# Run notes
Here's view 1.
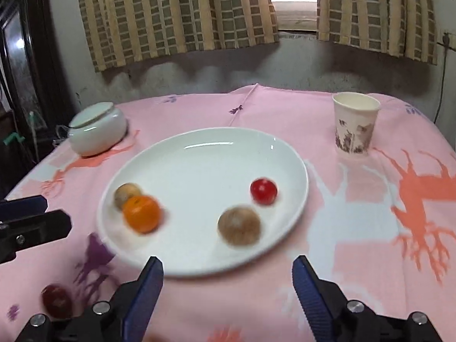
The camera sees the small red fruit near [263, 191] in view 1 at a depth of 25.4 centimetres.
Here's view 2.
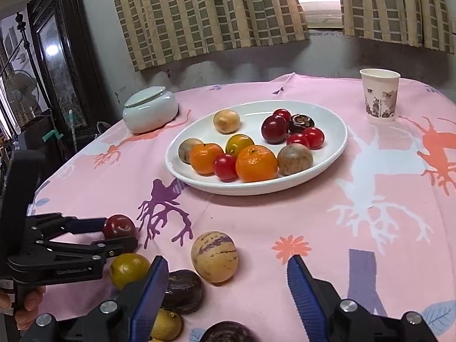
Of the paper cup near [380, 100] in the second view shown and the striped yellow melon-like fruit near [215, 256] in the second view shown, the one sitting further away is the paper cup.
